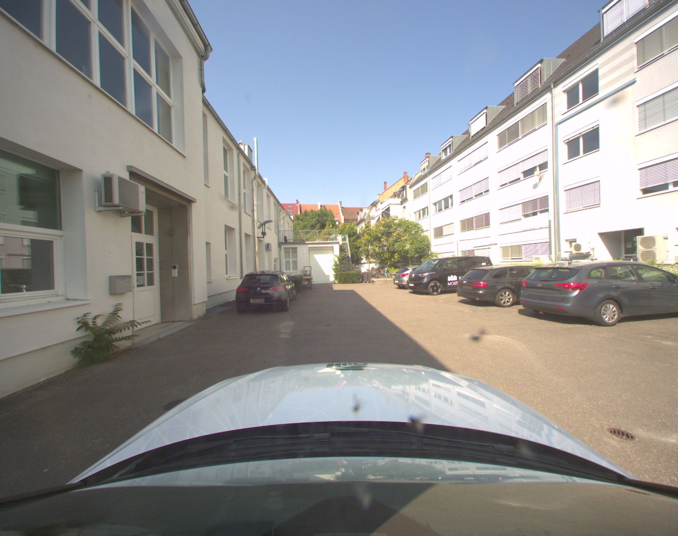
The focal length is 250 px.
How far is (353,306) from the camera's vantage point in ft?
32.6

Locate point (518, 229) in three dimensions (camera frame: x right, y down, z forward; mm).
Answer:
(13430, -2832, 19468)

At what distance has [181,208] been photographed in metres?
7.28

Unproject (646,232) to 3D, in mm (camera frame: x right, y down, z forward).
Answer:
(14554, -1619, 12200)

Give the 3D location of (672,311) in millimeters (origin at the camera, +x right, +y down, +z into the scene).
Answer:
(7926, 1067, 6120)

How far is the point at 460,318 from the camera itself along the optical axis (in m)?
7.11

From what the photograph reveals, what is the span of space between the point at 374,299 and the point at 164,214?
27.8 feet

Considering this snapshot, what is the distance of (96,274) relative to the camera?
168 inches

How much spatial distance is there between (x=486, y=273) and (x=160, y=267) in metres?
10.4

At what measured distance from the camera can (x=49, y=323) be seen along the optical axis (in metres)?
3.55

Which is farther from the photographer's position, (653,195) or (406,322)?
(653,195)

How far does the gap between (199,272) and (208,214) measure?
2.99 meters

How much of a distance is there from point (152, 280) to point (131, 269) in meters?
2.38

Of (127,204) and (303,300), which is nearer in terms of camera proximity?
(127,204)

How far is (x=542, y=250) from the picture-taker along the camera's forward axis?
692 inches

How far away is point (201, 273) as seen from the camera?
7.93 meters

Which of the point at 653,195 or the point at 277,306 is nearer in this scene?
the point at 277,306

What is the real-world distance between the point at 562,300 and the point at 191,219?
10.0 metres

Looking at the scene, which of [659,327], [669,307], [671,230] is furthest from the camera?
[671,230]

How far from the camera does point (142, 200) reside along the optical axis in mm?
4850

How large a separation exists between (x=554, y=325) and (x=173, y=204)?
10.4 m

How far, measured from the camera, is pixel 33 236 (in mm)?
3703

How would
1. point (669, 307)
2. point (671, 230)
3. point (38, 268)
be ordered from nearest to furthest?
point (38, 268), point (669, 307), point (671, 230)
